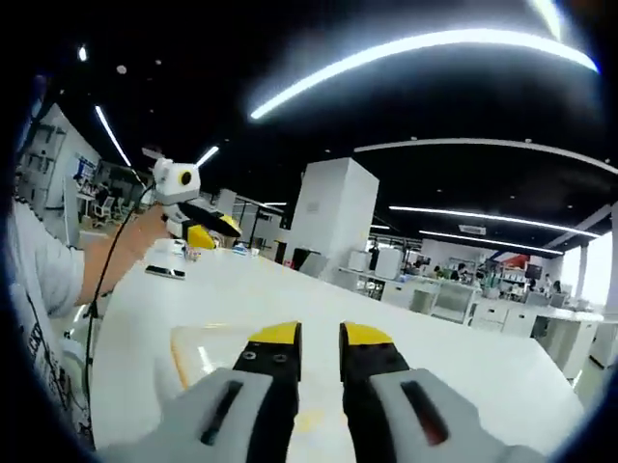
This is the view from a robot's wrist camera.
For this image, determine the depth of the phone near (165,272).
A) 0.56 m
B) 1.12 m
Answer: A)
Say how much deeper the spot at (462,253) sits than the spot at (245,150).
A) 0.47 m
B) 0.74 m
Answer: B)
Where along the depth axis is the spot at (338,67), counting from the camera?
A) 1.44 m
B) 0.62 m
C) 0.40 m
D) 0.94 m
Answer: A)
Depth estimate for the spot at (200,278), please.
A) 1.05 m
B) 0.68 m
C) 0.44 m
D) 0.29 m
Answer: B)
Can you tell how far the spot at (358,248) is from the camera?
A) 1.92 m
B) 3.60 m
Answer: B)
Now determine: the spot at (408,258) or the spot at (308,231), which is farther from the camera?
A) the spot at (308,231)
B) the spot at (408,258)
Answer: B)
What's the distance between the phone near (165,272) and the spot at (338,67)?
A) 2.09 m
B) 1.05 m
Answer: A)
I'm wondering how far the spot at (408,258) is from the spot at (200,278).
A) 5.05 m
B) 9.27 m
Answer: A)
